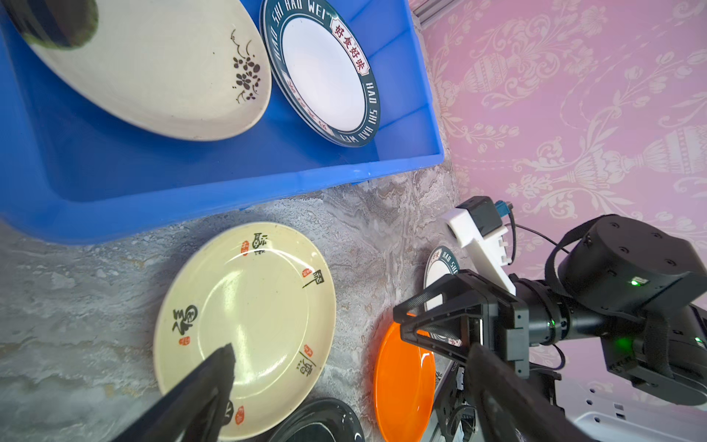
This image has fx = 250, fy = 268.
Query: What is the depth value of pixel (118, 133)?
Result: It's about 16.3 cm away.
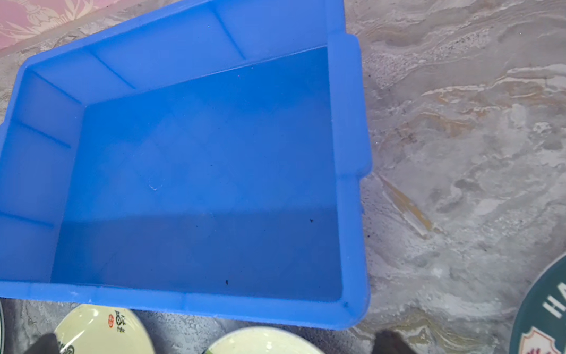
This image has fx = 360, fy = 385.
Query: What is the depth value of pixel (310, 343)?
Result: It's about 29.0 cm away.
